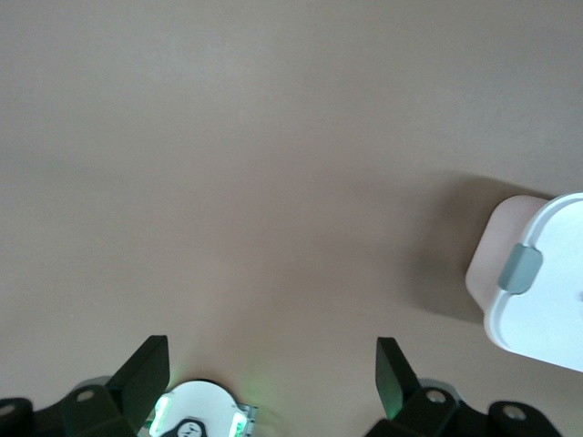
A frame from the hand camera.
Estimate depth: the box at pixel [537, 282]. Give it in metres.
0.463

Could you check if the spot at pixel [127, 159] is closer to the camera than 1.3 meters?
Yep.

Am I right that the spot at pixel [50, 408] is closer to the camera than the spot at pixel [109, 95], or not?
Yep.

